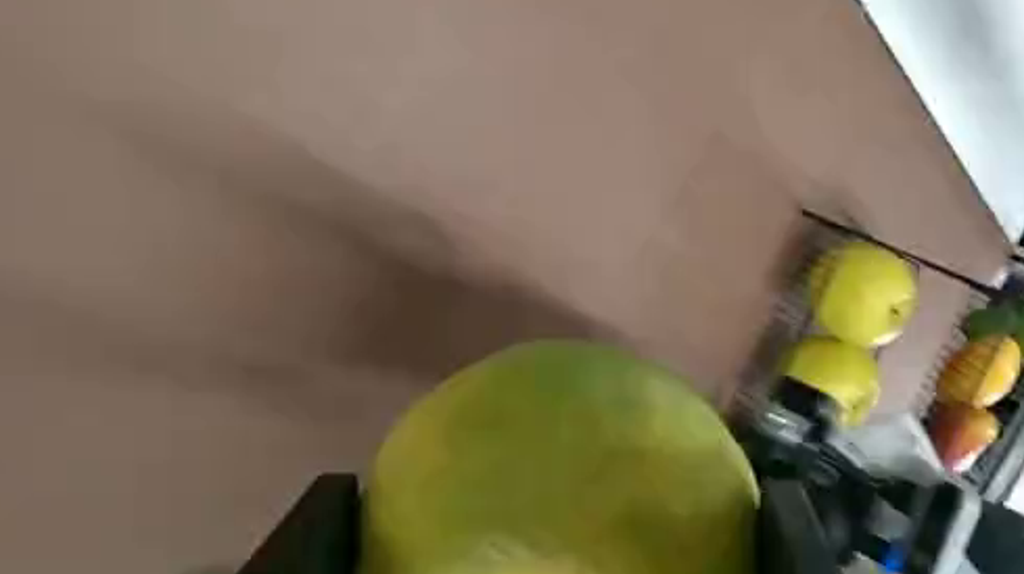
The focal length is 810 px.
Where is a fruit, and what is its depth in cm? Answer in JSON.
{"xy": [556, 537], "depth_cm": 12.5}
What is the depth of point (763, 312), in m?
0.913
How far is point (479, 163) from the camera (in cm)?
60.3
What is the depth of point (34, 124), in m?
0.416
